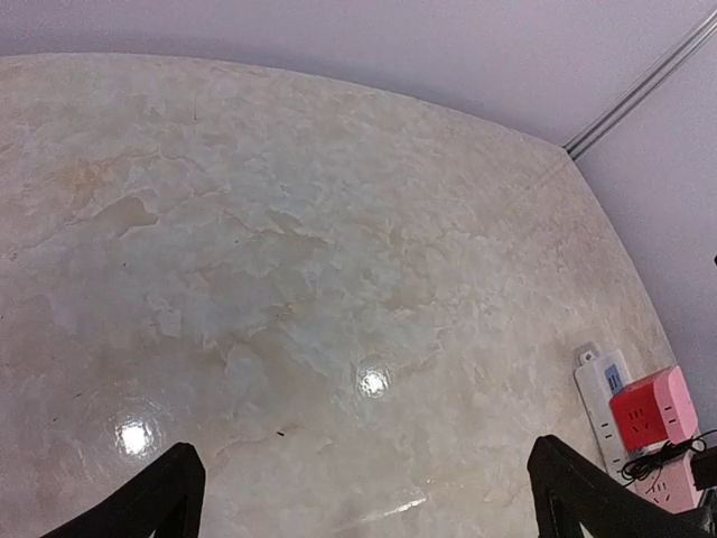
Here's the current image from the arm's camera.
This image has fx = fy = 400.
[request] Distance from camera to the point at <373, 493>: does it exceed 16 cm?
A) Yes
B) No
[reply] A
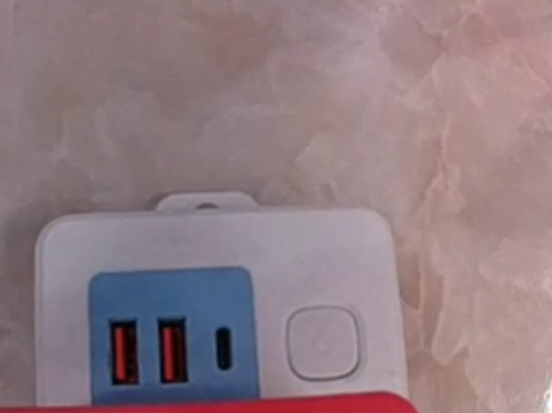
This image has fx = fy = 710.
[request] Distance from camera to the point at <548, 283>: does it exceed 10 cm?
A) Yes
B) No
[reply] A
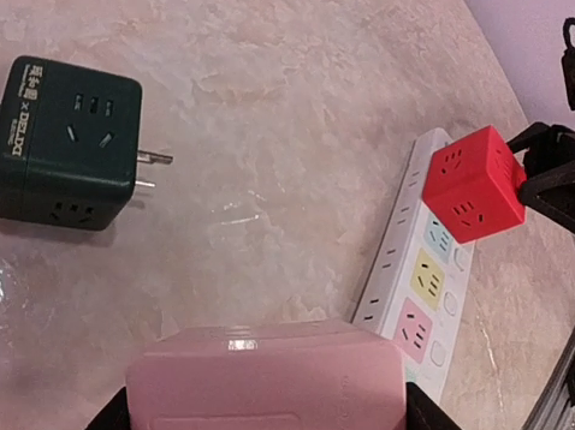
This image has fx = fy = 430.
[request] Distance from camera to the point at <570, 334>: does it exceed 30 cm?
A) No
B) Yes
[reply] B
